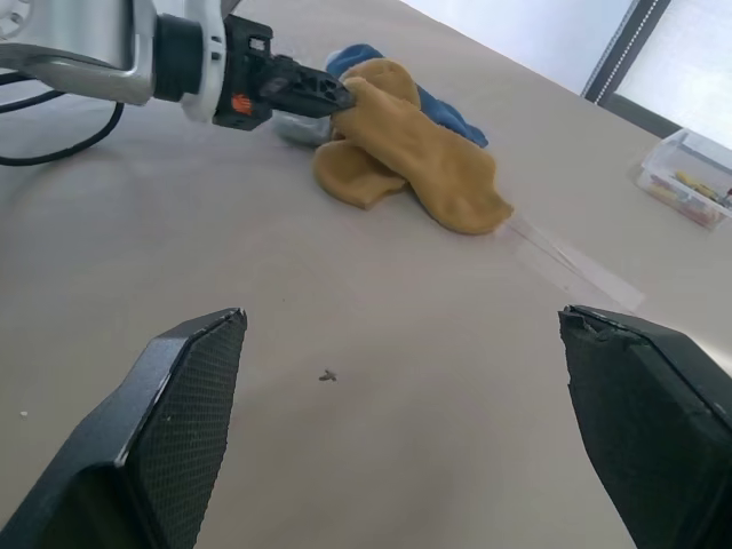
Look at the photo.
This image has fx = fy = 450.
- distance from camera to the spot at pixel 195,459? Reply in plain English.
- The photo places the spot at pixel 195,459 at a depth of 7.2 centimetres.
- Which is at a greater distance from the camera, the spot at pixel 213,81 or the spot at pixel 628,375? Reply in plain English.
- Looking at the spot at pixel 213,81 and the spot at pixel 628,375, the one further back is the spot at pixel 213,81.
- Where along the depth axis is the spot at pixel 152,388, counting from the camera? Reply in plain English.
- The range from the camera to the spot at pixel 152,388 is 6.5 centimetres.
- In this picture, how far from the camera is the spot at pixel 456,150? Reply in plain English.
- The spot at pixel 456,150 sits 37.0 centimetres from the camera.
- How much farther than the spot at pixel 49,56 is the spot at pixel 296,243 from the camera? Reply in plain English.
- The difference in camera distance, the spot at pixel 296,243 minus the spot at pixel 49,56, is 7.5 centimetres.
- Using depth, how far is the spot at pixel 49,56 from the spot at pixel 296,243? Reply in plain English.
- The distance of the spot at pixel 49,56 from the spot at pixel 296,243 is about 15.8 centimetres.
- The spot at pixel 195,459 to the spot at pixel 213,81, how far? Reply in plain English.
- The Euclidean distance from the spot at pixel 195,459 to the spot at pixel 213,81 measures 24.0 centimetres.
